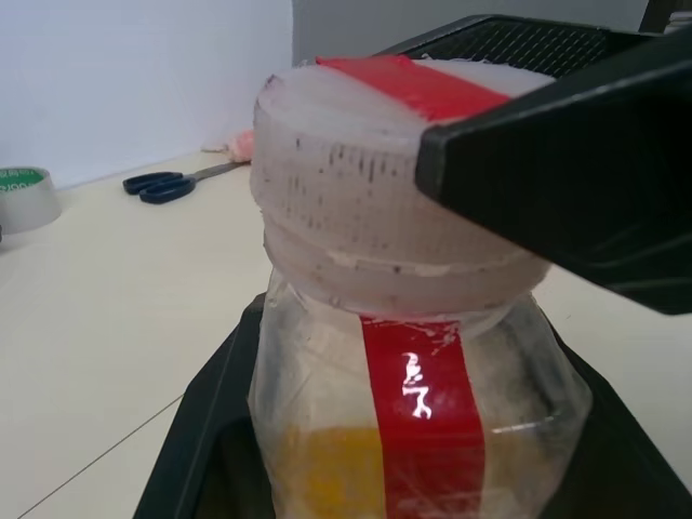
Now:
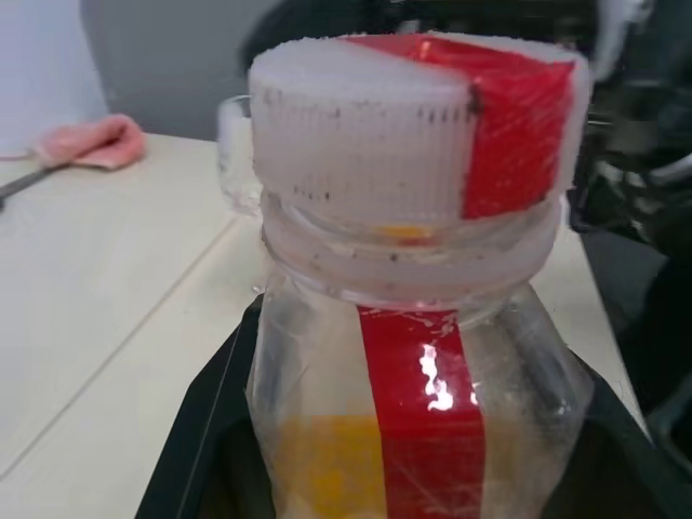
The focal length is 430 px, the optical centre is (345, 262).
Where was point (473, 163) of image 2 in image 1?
moved
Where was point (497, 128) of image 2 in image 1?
moved
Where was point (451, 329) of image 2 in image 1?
moved
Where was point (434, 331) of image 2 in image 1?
moved
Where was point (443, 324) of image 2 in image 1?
moved
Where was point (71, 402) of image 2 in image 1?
hidden
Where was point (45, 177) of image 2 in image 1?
[231, 169]
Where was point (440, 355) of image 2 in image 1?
moved
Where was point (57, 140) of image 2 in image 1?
[245, 141]
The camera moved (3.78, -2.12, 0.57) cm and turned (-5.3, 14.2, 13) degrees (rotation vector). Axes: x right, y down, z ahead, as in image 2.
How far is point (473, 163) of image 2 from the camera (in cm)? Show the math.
In image 1: it moved, so can't triangulate
Depth by eye: about 6.7 cm
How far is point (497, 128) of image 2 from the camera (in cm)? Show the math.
In image 1: it moved, so can't triangulate
Depth by eye: about 6.1 cm
